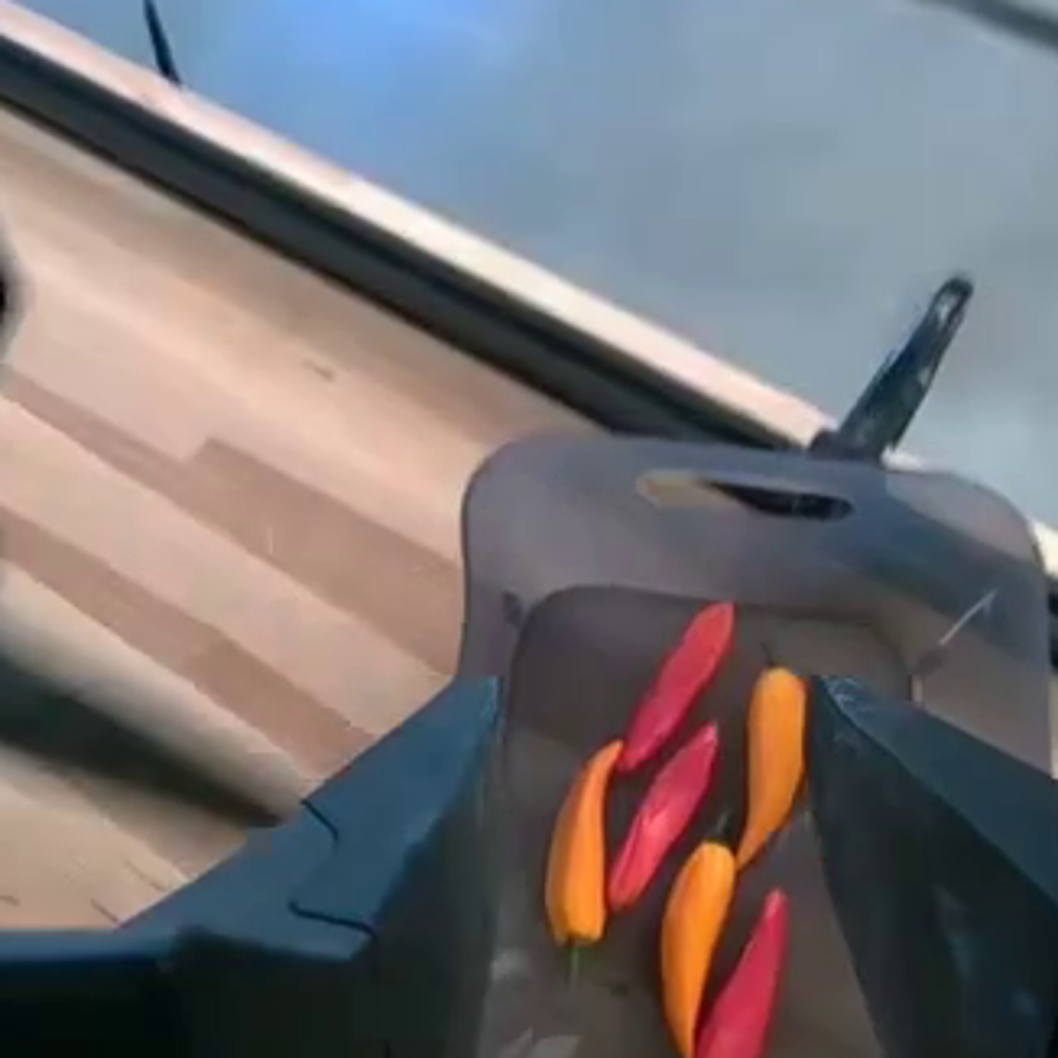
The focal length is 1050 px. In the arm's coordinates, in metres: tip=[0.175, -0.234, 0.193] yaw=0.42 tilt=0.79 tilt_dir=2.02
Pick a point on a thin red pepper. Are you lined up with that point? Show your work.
Thin red pepper: at (741, 1014)
Where the gripper would land if lowered vertically: (639, 898)
Gap right in the image ≈ 0.026 m
Gap up in the image ≈ -0.028 m
Image right, in the arm's axes = (cos(yaw), sin(yaw)) = (cos(0.42), sin(0.42)) = (0.913, 0.408)
Image up, in the arm's axes = (-sin(yaw), cos(yaw)) = (-0.408, 0.913)
Move = gap right · image right + gap up · image up = 0.026 · (0.913, 0.408) + (-0.028) · (-0.408, 0.913) = (0.035, -0.015) m
Goal = tip + move = (0.175, -0.234) + (0.035, -0.015) = (0.210, -0.249) m
Distance to move = √(0.035² + (-0.015)²) = 0.038 m
Lined up (within 0.02 m)? 0.038 ≥ 0.02, so no
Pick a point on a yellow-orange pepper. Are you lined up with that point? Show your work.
Yellow-orange pepper: at (777, 692)
Where the gripper would land if lowered vertically: (639, 898)
Gap right in the image ≈ 0.041 m
Gap up in the image ≈ 0.056 m
Image right, in the arm's axes = (cos(yaw), sin(yaw)) = (cos(0.42), sin(0.42)) = (0.913, 0.408)
Image up, in the arm's axes = (-sin(yaw), cos(yaw)) = (-0.408, 0.913)
Move = gap right · image right + gap up · image up = 0.041 · (0.913, 0.408) + 0.056 · (-0.408, 0.913) = (0.015, 0.068) m
Goal = tip + move = (0.175, -0.234) + (0.015, 0.068) = (0.190, -0.166) m
Distance to move = √(0.015² + 0.068²) = 0.070 m
Lined up (within 0.02 m)? 0.070 ≥ 0.02, so no
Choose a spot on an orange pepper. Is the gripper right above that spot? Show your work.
Orange pepper: at (576, 900)
Where the gripper would land if lowered vertically: (639, 898)
Gap right in the image ≈ -0.017 m
Gap up in the image ≈ -0.001 m
Image right, in the arm's axes = (cos(yaw), sin(yaw)) = (cos(0.42), sin(0.42)) = (0.913, 0.408)
Image up, in the arm's axes = (-sin(yaw), cos(yaw)) = (-0.408, 0.913)
Move = gap right · image right + gap up · image up = -0.017 · (0.913, 0.408) + (-0.001) · (-0.408, 0.913) = (-0.015, -0.008) m
Goal = tip + move = (0.175, -0.234) + (-0.015, -0.008) = (0.160, -0.242) m
Distance to move = √((-0.015)² + (-0.008)²) = 0.017 m
Lined up (within 0.02 m)? 0.017 < 0.02, so yes
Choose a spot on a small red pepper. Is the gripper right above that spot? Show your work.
Small red pepper: at (692, 663)
Where the gripper would land if lowered vertically: (639, 898)
Gap right in the image ≈ 0.017 m
Gap up in the image ≈ 0.066 m
Image right, in the arm's axes = (cos(yaw), sin(yaw)) = (cos(0.42), sin(0.42)) = (0.913, 0.408)
Image up, in the arm's axes = (-sin(yaw), cos(yaw)) = (-0.408, 0.913)
Move = gap right · image right + gap up · image up = 0.017 · (0.913, 0.408) + 0.066 · (-0.408, 0.913) = (-0.011, 0.067) m
Goal = tip + move = (0.175, -0.234) + (-0.011, 0.067) = (0.164, -0.167) m
Distance to move = √((-0.011)² + 0.067²) = 0.068 m
Lined up (within 0.02 m)? 0.068 ≥ 0.02, so no
